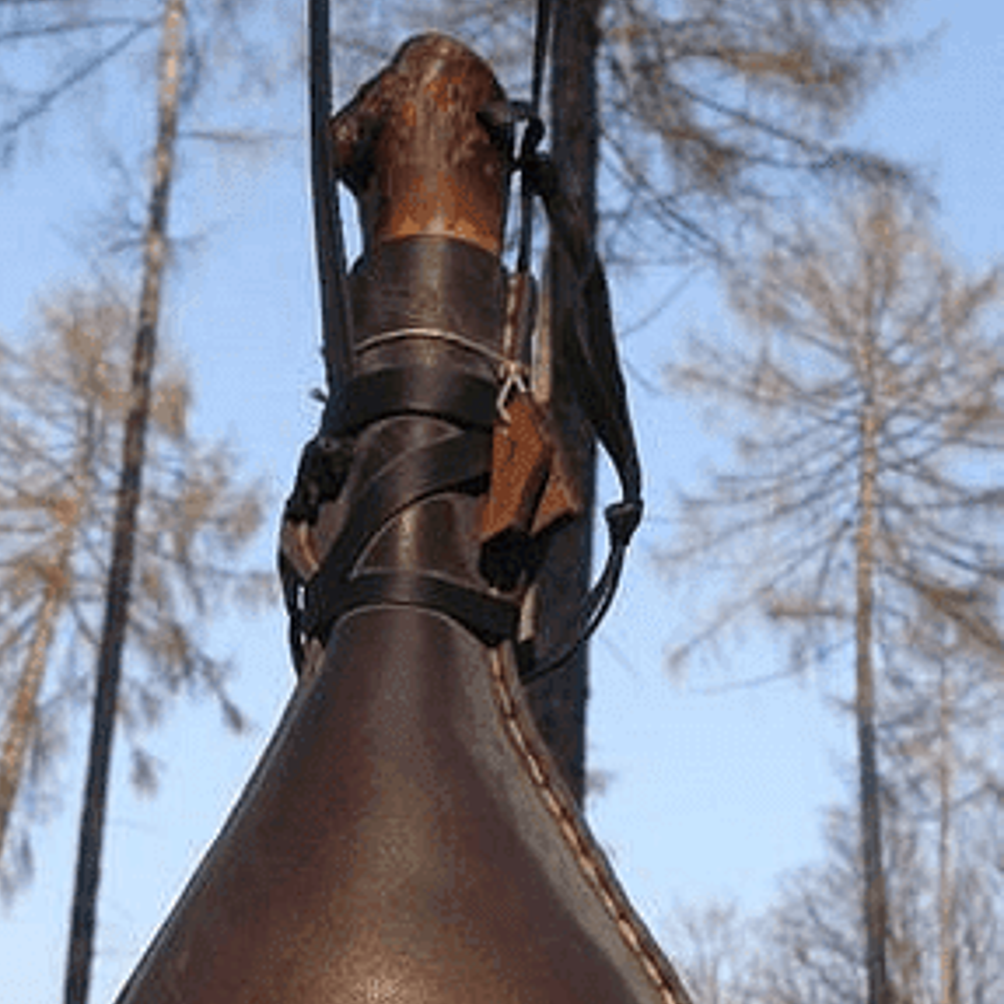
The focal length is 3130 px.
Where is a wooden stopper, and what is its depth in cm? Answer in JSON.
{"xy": [428, 148], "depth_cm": 64.2}
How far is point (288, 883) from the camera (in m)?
0.576
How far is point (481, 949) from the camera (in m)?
0.563
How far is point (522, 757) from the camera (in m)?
0.610
